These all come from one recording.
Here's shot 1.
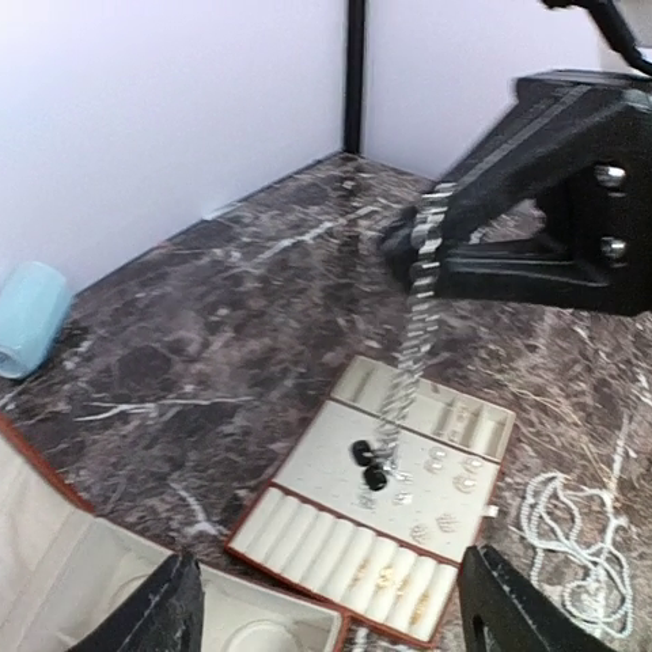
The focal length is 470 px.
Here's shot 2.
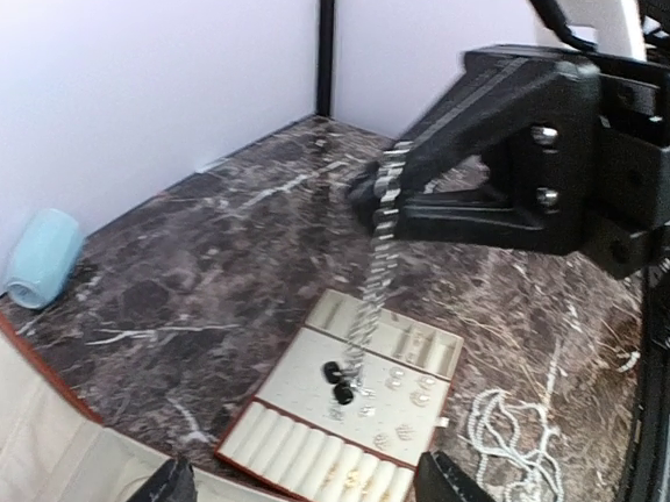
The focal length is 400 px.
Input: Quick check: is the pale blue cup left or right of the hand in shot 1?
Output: left
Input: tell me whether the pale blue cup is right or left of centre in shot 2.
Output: left
